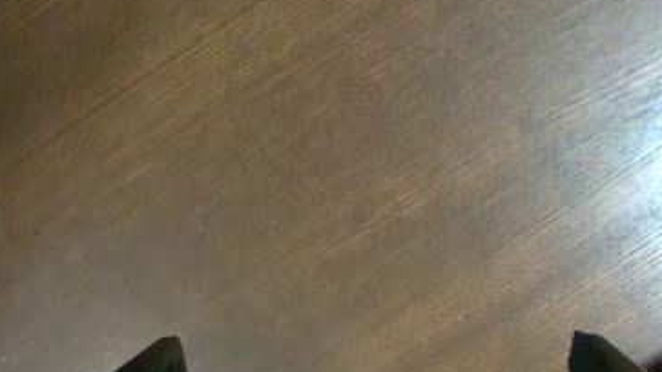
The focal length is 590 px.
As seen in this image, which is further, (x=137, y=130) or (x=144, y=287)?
(x=144, y=287)

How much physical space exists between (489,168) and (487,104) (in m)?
0.03

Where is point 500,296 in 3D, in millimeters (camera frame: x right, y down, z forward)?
(77, 50, 268)

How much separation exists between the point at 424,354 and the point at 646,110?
0.15m

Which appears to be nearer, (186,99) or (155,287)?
(186,99)

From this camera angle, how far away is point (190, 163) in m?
0.26

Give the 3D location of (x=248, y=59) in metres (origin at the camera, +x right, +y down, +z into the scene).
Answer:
(-0.033, -0.052, 0.244)

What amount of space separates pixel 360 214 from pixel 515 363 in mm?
104

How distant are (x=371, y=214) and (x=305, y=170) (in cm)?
3.4

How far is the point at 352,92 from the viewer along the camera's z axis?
0.805 ft

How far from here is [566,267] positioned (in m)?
0.26

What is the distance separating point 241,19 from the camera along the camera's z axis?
0.24 meters

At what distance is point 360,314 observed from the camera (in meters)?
0.27

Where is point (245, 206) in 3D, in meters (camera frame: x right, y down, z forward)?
(-0.037, 0.009, 0.263)

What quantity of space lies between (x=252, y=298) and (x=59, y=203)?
95 millimetres

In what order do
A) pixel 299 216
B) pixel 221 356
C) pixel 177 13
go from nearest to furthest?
1. pixel 177 13
2. pixel 299 216
3. pixel 221 356

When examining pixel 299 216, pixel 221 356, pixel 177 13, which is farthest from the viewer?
pixel 221 356

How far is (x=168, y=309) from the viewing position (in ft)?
0.92

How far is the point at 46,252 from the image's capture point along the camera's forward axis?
10.80 inches

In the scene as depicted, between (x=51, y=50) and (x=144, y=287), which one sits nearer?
(x=51, y=50)

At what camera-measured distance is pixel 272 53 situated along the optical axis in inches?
9.57

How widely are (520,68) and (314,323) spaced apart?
5.74 inches

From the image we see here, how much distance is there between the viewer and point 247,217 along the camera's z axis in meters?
0.26
